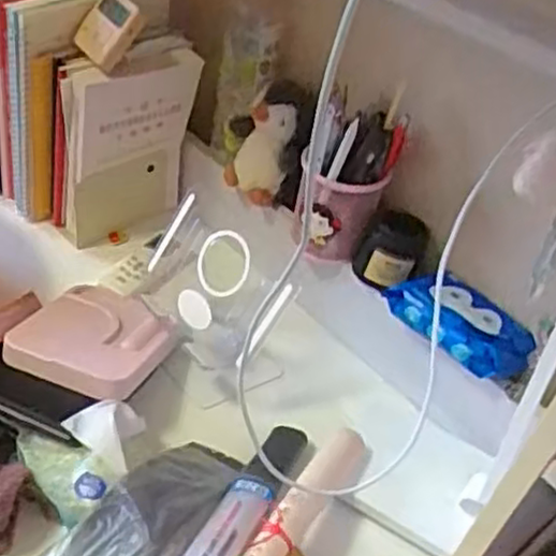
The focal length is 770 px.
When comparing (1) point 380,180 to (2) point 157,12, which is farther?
(2) point 157,12

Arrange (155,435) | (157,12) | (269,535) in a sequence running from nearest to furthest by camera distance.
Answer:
1. (269,535)
2. (155,435)
3. (157,12)

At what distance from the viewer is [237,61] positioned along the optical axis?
33.93 inches

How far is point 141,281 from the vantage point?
33.51 inches

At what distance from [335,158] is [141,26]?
263 mm

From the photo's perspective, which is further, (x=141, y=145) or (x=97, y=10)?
(x=141, y=145)

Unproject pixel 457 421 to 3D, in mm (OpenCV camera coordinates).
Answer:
(171, 138, 750)

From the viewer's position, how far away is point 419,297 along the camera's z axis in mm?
727

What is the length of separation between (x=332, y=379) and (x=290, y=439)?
10.9 centimetres

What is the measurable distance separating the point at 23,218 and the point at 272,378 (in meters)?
0.375

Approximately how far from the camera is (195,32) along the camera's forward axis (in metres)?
0.864

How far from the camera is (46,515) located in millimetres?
633

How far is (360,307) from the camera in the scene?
35.53 inches

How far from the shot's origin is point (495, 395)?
0.732 metres

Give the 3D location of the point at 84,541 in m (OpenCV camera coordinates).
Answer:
(-0.149, 0.203, 0.566)

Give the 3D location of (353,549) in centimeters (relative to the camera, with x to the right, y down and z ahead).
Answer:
(6.7, 23.9, 66.9)

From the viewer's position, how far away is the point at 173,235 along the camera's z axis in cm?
81.3

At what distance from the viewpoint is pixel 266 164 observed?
86.2 centimetres

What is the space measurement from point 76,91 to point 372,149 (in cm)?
31.3

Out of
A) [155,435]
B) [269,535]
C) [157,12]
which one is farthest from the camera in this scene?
[157,12]

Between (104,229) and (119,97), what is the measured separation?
0.179 meters

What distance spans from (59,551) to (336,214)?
0.410 m

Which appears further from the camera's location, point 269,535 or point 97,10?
point 97,10
